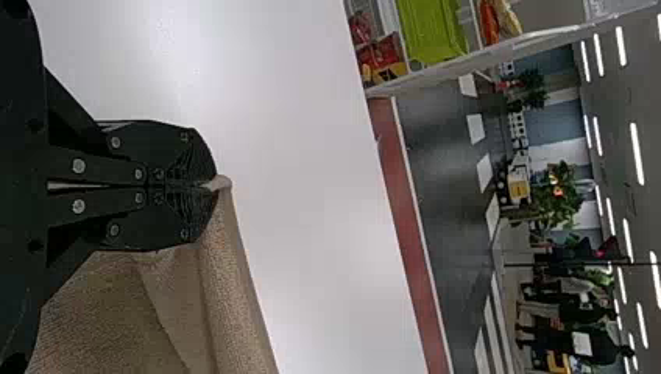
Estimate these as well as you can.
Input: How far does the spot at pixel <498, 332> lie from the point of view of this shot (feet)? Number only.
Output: 17.3
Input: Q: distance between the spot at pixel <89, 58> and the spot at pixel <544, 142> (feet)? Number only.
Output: 42.1
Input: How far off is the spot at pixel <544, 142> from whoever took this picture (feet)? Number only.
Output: 35.5
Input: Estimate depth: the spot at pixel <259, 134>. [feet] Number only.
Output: 1.1
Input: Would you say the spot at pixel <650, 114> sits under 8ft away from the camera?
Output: no
